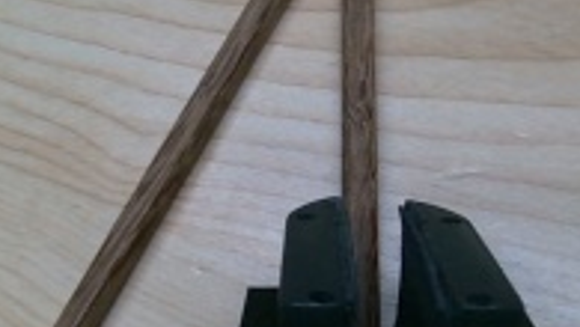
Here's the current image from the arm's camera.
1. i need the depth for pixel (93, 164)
5.4 in.
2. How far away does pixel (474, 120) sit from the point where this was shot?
5.1 in.
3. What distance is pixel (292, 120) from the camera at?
5.3 in.
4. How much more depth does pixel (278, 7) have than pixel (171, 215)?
1.0 in.
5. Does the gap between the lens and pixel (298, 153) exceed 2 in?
Yes.
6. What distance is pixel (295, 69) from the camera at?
5.6 in.
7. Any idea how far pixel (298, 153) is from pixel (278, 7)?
1.6 in.
